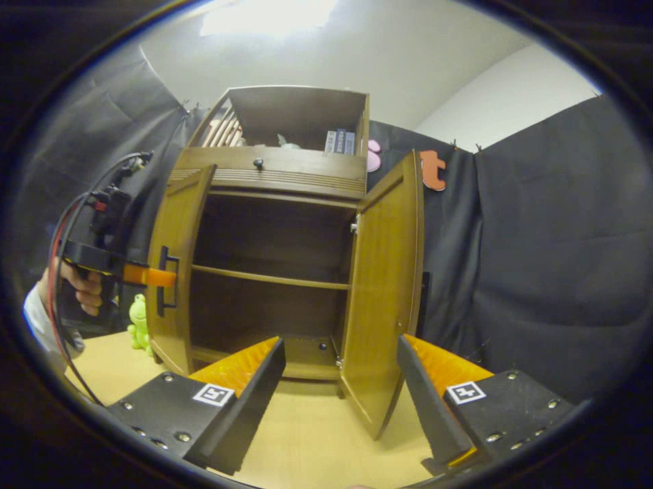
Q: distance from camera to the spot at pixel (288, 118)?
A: 872 mm
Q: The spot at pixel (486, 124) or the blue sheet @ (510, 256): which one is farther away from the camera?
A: Not in frame
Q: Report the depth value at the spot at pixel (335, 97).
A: 707 mm
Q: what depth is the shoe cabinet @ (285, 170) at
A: 540 mm
